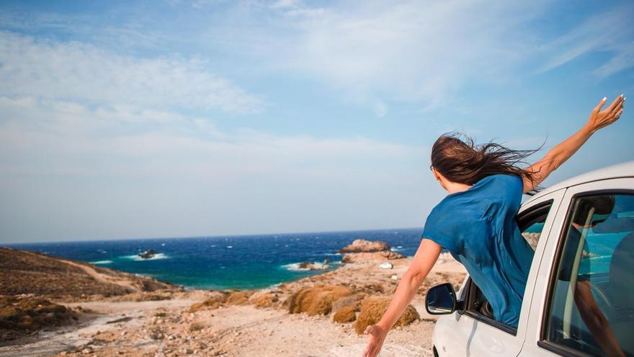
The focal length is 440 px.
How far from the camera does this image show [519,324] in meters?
1.90

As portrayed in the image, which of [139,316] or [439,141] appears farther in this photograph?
[139,316]

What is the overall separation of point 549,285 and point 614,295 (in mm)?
226

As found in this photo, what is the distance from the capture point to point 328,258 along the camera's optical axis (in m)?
71.9

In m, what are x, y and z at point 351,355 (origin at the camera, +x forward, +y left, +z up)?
(8.74, -0.68, -3.51)

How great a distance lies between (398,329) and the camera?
10.4 metres

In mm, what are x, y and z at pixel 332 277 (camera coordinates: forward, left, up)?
(30234, -1061, -6758)

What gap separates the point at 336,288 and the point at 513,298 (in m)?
13.8

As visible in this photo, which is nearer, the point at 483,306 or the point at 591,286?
the point at 591,286

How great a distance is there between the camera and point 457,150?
2.55 meters

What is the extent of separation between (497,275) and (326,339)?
919cm

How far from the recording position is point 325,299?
567 inches

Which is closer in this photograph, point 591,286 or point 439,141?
point 591,286

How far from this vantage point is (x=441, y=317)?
10.4 ft

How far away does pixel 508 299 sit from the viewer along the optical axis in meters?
2.15

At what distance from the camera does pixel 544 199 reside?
2.05 metres

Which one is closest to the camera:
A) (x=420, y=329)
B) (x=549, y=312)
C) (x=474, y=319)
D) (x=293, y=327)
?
(x=549, y=312)

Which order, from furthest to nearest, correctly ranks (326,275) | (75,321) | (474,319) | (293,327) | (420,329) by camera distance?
(326,275) > (75,321) > (293,327) > (420,329) > (474,319)

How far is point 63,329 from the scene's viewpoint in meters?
14.1

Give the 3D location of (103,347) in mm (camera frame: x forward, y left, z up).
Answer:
(11055, 5348, -4220)

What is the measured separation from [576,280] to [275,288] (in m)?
25.6

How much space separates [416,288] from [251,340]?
32.9 ft

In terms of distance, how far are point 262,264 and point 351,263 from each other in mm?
15561
